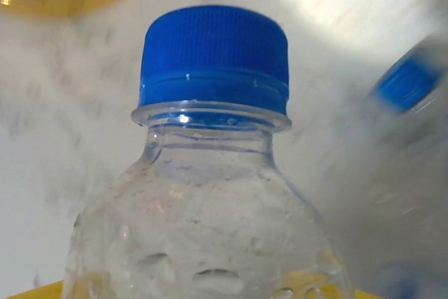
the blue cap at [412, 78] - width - 1.1 inches
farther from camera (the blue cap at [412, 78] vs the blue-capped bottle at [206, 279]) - the blue cap
